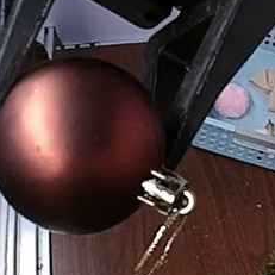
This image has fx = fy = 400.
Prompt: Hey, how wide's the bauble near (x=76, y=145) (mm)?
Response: Best guess: 39 mm.

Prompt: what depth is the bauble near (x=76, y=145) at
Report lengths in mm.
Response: Looks like 89 mm.

